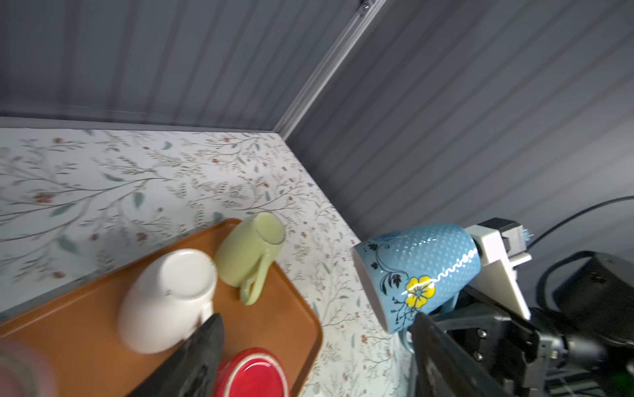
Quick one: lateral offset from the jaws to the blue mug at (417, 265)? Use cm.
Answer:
Around 8.4 centimetres right.
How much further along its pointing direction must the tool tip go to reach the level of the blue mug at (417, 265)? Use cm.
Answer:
Estimated 8.0 centimetres.
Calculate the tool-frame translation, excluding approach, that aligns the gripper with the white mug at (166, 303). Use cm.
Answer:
It's 13.7 centimetres left and 8.3 centimetres down in the gripper's frame.
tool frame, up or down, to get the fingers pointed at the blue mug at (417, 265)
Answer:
In gripper coordinates, the vertical direction toward the blue mug at (417, 265) is down.
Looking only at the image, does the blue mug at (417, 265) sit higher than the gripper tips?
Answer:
Yes.
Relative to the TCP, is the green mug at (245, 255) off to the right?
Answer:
No
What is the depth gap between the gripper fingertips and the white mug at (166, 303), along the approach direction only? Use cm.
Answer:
Roughly 7.7 centimetres.
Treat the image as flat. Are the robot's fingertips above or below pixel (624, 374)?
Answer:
In the image, the robot's fingertips are above pixel (624, 374).
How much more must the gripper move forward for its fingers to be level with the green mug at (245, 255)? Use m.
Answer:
0.185 metres or so.
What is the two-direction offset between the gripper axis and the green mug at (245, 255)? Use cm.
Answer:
To center the green mug at (245, 255) on the tool axis, the gripper moves 10.1 centimetres left and 12.3 centimetres down.
